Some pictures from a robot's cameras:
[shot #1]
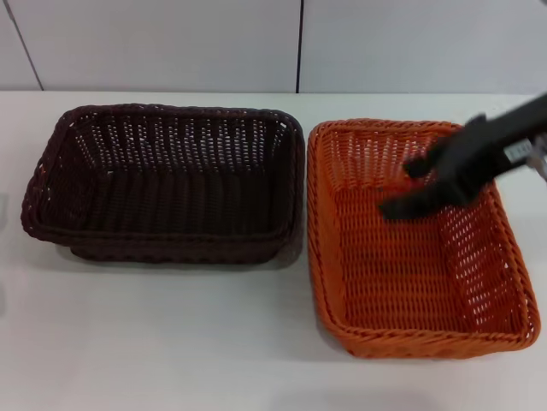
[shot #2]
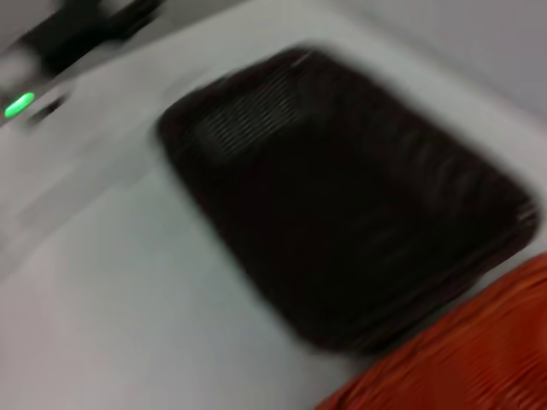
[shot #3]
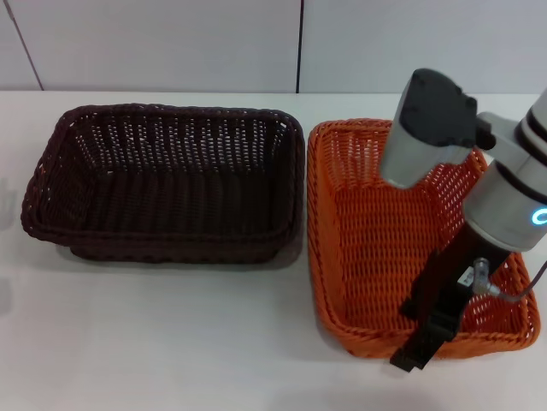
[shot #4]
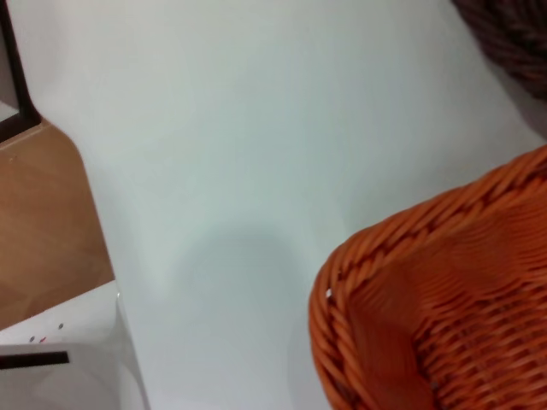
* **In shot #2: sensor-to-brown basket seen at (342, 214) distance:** 18.8in
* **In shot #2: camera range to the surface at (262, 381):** 15.5in
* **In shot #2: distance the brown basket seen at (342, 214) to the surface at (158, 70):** 13.9in
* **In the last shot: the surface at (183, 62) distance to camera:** 12.9in
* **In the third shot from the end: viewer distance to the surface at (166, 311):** 17.5in
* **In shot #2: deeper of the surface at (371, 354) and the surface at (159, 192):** The surface at (159, 192)
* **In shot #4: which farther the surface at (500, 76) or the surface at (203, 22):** The surface at (203, 22)
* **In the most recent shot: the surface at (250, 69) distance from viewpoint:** 12.4in
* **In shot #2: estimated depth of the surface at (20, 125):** 25.4in
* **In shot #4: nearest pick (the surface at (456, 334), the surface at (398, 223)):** The surface at (398, 223)
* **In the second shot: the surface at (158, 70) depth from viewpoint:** 26.9in
